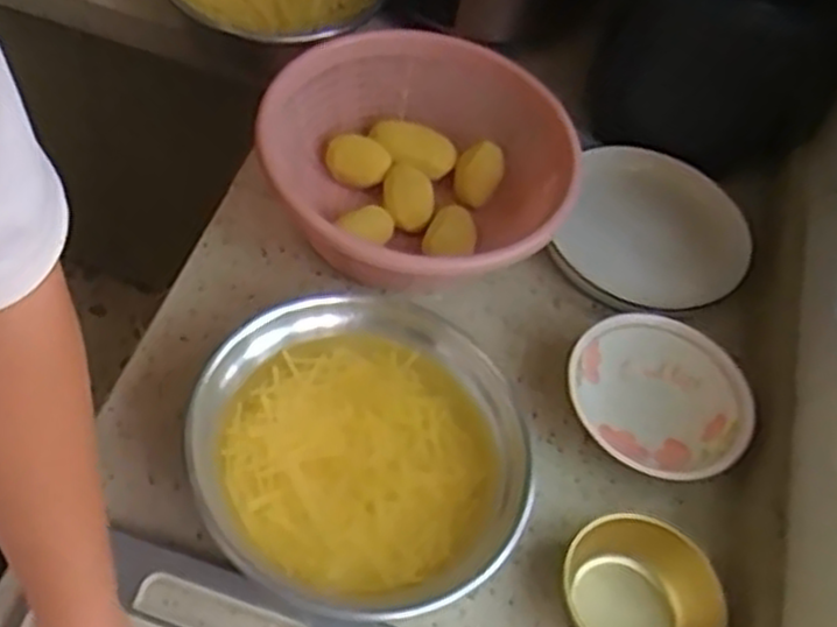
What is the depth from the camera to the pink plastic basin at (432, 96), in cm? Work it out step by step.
Opposite edges: (256, 150), (582, 150)
Actual size across the line of sight ≈ 31.0 cm
Size in the image = 582 − 256 = 326 px
Focal length ≈ 880 px
Depth = focal length × actual size / size in the image = 880 × 31.0 / 326 = 83.7 cm
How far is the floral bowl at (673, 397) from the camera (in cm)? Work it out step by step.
Opposite edges: (569, 397), (752, 397)
Actual size across the line of sight ≈ 15.7 cm
Size in the image = 752 − 569 = 183 px
Depth = focal length × actual size / size in the image = 880 × 15.7 / 183 = 75.5 cm
